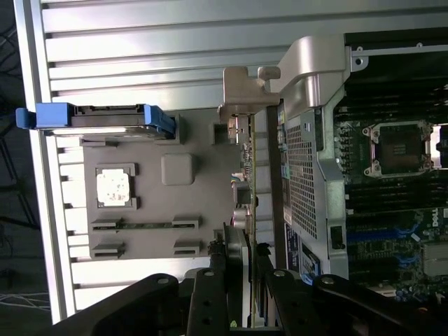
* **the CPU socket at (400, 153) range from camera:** 37.6 cm.
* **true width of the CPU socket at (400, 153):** 8.2 cm.
